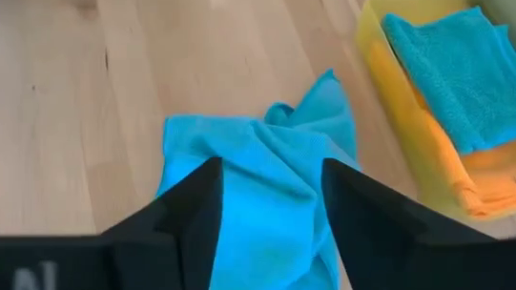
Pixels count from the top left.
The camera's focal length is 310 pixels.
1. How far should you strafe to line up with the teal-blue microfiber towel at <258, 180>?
Left by 0.4 centimeters
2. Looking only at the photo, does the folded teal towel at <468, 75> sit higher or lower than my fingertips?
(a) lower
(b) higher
(b) higher
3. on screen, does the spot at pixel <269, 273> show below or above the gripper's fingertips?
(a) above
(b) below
(b) below
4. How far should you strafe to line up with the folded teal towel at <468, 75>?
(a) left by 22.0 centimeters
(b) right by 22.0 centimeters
(b) right by 22.0 centimeters
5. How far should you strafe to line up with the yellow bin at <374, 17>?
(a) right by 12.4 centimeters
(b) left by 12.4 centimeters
(a) right by 12.4 centimeters
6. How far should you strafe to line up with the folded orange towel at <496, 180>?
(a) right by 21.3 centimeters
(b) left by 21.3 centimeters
(a) right by 21.3 centimeters
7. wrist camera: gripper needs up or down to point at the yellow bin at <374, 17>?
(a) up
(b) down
(a) up
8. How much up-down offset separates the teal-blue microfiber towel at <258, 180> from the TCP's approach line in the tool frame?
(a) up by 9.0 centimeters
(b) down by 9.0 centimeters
(b) down by 9.0 centimeters
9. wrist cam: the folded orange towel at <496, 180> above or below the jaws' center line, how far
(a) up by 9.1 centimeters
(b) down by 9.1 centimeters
(b) down by 9.1 centimeters
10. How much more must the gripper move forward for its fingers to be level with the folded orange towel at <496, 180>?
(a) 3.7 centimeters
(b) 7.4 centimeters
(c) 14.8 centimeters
(c) 14.8 centimeters
